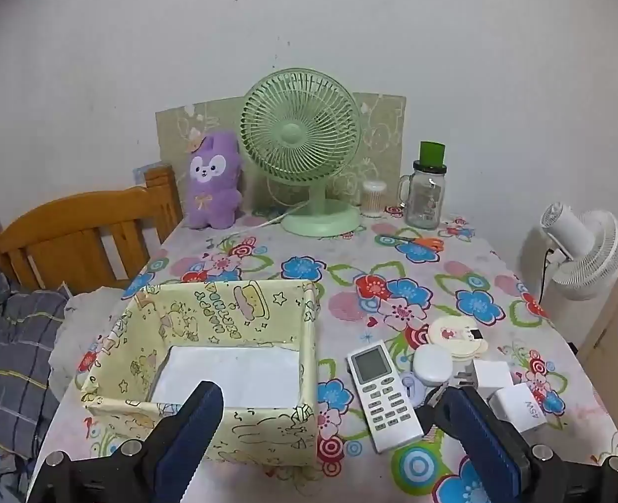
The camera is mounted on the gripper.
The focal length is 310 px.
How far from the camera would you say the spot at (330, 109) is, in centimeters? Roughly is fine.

It's 45 cm away.

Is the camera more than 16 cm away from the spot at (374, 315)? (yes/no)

yes

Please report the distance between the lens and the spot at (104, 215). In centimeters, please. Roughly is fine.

Estimated at 71 cm.

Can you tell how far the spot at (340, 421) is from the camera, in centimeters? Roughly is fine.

The depth is 26 cm.

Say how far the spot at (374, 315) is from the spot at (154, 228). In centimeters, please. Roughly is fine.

Estimated: 66 cm.

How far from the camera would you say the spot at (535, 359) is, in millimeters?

It's roughly 296 mm from the lens.

